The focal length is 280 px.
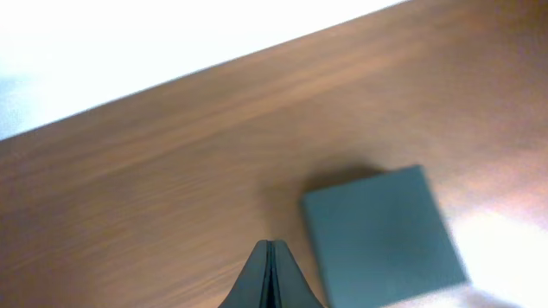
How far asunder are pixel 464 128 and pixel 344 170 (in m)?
0.267

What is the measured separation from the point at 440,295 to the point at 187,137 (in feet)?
1.766

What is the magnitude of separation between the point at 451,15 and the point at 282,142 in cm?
51.3

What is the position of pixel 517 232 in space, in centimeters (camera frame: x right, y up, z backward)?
(44.1, -14.2, -50.3)

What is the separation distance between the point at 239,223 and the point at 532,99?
65.9 cm

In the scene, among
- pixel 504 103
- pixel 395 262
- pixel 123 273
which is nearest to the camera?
pixel 395 262

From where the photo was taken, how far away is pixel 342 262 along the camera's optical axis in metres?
0.407

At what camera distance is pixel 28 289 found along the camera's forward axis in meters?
0.471

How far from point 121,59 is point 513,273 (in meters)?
0.786

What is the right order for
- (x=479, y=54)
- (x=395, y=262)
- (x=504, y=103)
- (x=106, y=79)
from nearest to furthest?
(x=395, y=262)
(x=106, y=79)
(x=504, y=103)
(x=479, y=54)

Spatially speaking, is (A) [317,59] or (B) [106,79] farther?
(A) [317,59]

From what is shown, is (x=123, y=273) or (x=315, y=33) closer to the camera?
(x=123, y=273)

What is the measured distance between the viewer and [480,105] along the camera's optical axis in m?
0.581

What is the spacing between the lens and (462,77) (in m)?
0.602

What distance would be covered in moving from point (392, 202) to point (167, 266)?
1.285 ft

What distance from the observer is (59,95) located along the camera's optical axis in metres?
0.515

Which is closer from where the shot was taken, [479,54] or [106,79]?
[106,79]

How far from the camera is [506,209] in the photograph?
0.515 metres

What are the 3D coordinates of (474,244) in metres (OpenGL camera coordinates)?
(0.358, -0.161, -0.496)

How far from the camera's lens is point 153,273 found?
1.572 feet

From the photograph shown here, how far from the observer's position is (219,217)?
1.671 feet

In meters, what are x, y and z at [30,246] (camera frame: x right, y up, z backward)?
(-0.432, -0.163, -0.493)

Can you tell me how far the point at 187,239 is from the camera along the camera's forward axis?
1.631 ft
